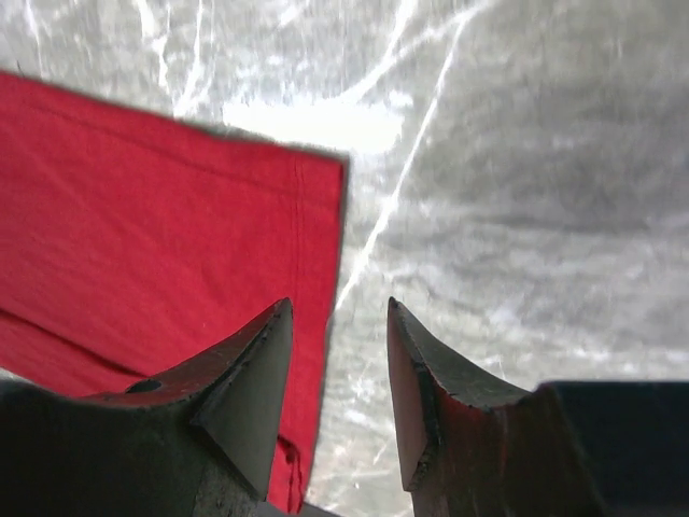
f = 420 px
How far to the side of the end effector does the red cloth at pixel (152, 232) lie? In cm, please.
11 centimeters left.
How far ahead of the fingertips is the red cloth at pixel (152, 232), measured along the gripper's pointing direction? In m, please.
The red cloth at pixel (152, 232): 0.09 meters.
